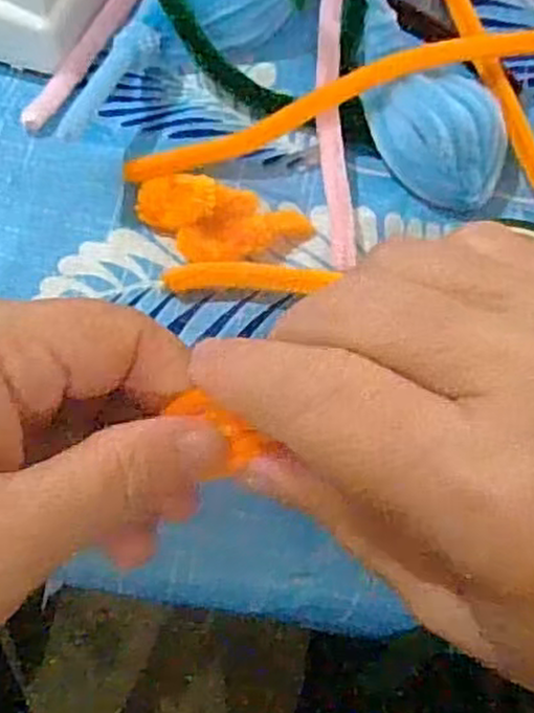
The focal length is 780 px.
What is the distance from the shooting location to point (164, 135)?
0.803 ft

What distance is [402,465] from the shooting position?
126 millimetres

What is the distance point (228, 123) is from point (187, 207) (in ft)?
0.13

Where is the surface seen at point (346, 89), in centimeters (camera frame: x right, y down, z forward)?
(2.4, -8.4, 24.9)

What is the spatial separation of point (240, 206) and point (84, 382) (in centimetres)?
9.4

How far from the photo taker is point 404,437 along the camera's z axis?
0.13m

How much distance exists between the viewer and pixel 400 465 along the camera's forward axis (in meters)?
0.13

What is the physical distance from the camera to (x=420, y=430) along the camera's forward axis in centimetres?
12.6

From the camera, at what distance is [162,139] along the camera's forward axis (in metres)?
0.24

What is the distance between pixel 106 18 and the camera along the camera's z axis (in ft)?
0.83

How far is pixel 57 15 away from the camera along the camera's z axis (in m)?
0.24

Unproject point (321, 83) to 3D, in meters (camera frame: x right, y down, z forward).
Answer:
(0.017, -0.087, 0.252)

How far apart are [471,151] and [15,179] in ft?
0.46

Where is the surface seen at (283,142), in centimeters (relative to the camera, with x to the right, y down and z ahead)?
(0.4, -6.9, 25.3)

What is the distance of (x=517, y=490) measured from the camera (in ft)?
0.39
